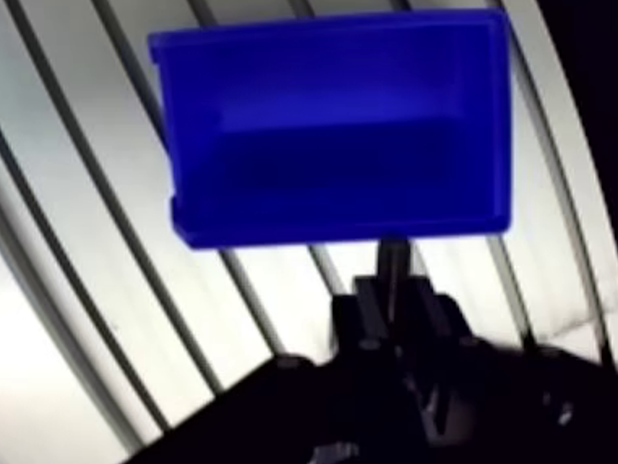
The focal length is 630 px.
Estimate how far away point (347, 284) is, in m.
0.370
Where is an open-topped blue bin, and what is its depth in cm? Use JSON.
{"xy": [334, 124], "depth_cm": 33.9}
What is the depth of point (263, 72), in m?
0.329
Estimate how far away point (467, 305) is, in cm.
37.1
